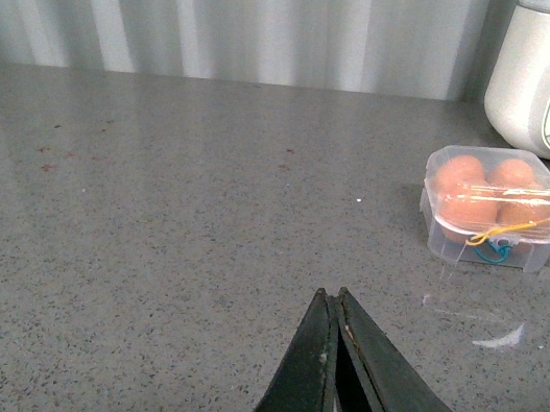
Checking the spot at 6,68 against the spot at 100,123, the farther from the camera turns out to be the spot at 6,68.
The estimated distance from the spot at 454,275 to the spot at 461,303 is 30 millimetres.
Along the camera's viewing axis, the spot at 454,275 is 317 millimetres out.
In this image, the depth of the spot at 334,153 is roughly 506 millimetres.
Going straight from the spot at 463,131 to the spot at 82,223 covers 511 millimetres.
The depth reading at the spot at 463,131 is 594 millimetres.
